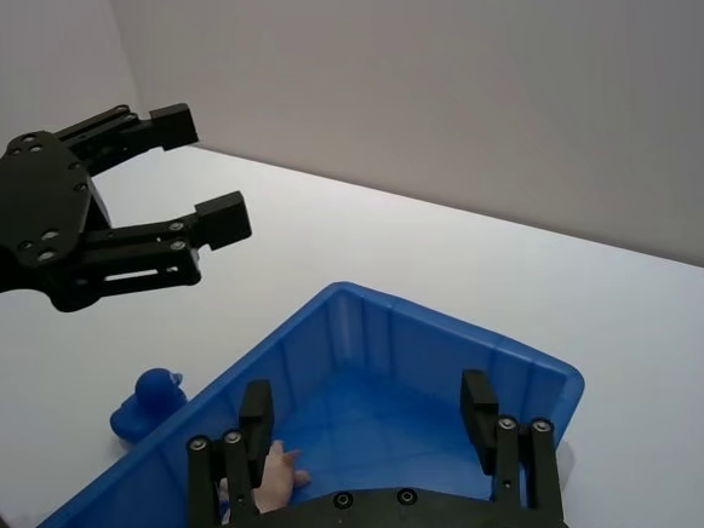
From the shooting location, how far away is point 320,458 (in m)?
0.31

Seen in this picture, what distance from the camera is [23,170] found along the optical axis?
0.19m

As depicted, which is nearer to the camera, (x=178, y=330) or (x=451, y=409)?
(x=451, y=409)

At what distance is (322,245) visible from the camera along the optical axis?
0.52 meters

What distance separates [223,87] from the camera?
0.69m

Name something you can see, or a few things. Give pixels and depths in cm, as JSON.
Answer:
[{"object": "pink doll", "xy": [273, 478], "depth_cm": 26.8}, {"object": "small blue duck toy", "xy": [147, 401], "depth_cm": 32.0}]

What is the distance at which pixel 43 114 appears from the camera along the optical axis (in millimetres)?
711

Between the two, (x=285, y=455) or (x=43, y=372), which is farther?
(x=43, y=372)

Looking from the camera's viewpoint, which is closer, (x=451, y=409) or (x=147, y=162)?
(x=451, y=409)

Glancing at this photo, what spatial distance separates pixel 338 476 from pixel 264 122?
525mm

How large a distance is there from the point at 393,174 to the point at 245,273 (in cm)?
23.4

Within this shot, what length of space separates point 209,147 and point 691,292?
2.244 feet

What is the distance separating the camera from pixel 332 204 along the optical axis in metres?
0.60

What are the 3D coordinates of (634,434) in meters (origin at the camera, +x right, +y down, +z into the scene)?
(0.185, 0.112, 0.309)

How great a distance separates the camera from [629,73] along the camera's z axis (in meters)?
0.41

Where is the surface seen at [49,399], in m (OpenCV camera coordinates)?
(-0.243, 0.108, 0.379)

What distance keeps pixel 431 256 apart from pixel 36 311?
0.40 m

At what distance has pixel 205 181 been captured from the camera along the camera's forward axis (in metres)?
0.67
